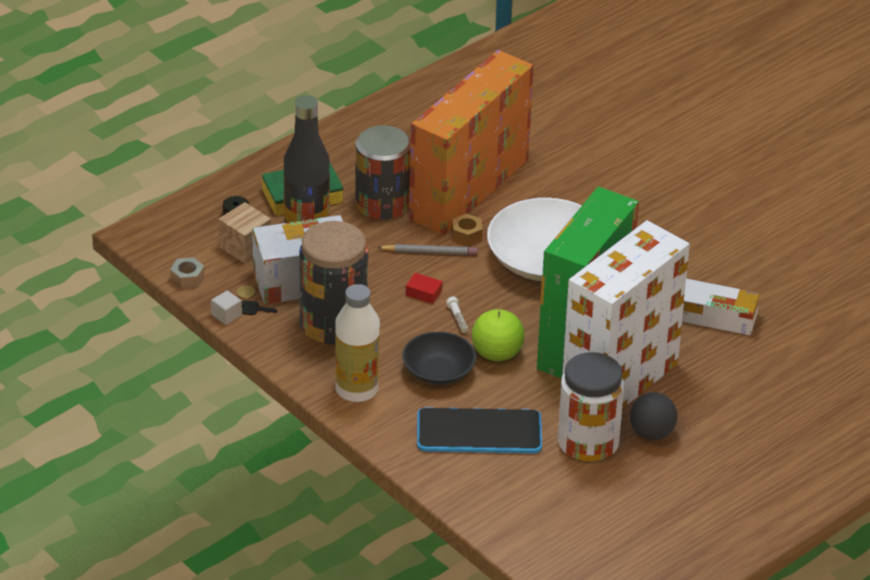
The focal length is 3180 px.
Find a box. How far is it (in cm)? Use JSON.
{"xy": [470, 141], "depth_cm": 420.1}
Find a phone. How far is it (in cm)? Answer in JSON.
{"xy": [479, 430], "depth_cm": 394.7}
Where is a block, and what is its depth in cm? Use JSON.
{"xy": [423, 288], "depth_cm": 413.7}
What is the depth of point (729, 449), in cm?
394.3
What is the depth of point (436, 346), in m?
4.061
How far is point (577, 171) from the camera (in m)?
4.357
